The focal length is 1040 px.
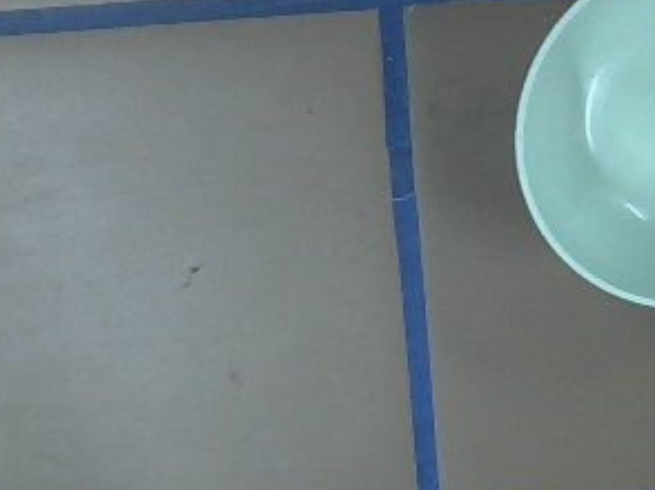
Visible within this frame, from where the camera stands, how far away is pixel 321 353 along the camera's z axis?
470 millimetres

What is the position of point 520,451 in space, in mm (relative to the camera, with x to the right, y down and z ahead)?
(89, 96, 473)

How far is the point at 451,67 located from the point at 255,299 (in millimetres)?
133

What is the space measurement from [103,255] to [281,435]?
11.3cm

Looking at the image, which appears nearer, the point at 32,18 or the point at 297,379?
the point at 32,18

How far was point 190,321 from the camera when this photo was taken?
472 mm

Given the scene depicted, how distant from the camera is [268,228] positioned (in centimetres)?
45.6

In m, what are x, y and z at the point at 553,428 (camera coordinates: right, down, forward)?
(0.104, 0.085, 0.469)

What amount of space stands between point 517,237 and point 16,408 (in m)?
0.239

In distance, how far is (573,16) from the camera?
36.5 centimetres

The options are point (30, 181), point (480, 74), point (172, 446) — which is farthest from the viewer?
point (172, 446)

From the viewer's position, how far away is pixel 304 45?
0.432 meters

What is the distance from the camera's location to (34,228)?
0.467 metres

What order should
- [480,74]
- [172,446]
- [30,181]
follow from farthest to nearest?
[172,446] > [30,181] > [480,74]

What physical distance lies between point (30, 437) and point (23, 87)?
0.160 meters

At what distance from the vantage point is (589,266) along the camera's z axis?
0.392 m

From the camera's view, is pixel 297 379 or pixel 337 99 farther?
pixel 297 379

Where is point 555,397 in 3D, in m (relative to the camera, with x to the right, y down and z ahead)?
(0.104, 0.070, 0.465)

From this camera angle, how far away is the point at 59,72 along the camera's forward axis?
44.6 centimetres

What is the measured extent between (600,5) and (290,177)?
14.8 centimetres

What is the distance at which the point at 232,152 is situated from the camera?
44.8cm

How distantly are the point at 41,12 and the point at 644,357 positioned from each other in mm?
296

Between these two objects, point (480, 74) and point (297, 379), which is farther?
point (297, 379)
